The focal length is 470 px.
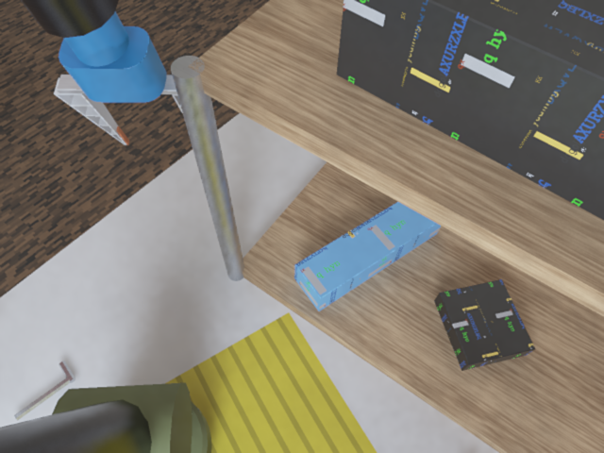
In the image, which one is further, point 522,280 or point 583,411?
point 522,280

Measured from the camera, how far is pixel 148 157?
5.435 ft

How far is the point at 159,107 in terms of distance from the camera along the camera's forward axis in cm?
178.0

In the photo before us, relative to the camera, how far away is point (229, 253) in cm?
50.2

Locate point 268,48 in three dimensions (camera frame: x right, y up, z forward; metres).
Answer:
(-0.022, 0.118, 0.313)

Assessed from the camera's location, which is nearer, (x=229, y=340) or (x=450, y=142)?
(x=450, y=142)

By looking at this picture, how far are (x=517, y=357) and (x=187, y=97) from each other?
16.68 inches

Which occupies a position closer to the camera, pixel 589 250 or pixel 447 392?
pixel 589 250

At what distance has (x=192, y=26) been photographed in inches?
79.65

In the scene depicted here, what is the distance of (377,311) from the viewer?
52.9cm

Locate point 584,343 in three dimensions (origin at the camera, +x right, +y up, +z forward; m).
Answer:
(0.308, -0.128, 0.514)

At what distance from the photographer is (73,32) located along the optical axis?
34.4 cm

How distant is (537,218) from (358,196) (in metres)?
0.365

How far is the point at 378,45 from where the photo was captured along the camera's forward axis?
26.3 centimetres

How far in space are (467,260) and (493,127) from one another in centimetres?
33.9

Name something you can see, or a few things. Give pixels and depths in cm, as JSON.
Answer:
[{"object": "box", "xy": [361, 253], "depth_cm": 52.3}, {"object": "hex key", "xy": [50, 393], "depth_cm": 48.8}]

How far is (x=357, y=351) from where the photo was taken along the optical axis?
0.510m

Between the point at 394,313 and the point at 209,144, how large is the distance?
0.292 meters
